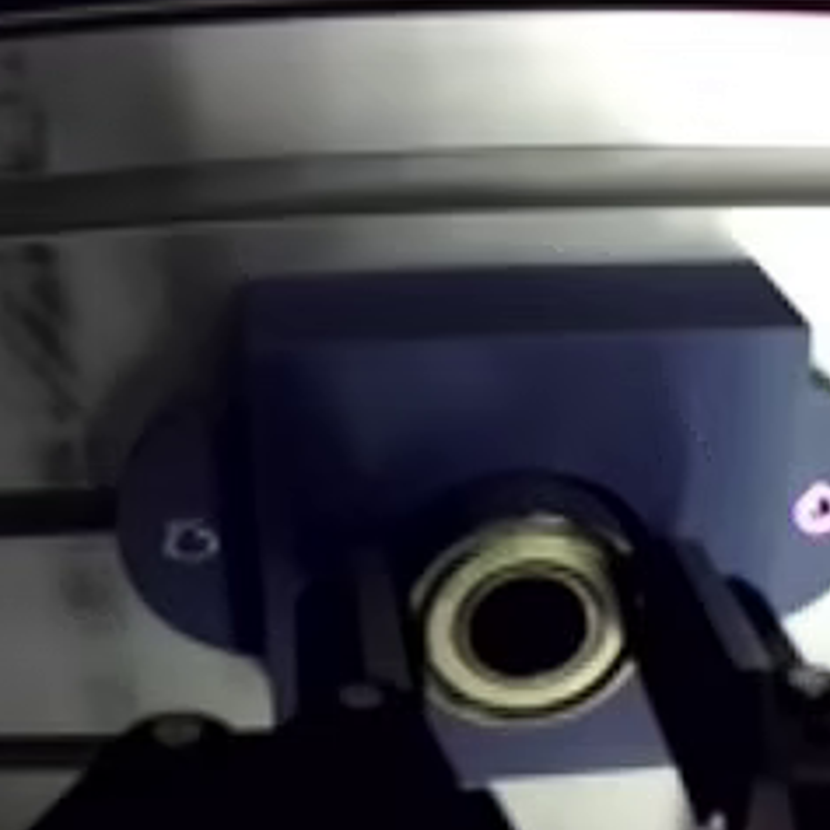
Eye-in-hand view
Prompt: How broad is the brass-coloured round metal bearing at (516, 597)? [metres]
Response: The brass-coloured round metal bearing at (516, 597): about 0.026 metres.

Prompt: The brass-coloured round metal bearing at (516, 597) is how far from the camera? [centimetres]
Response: I'd estimate 17.8 centimetres.

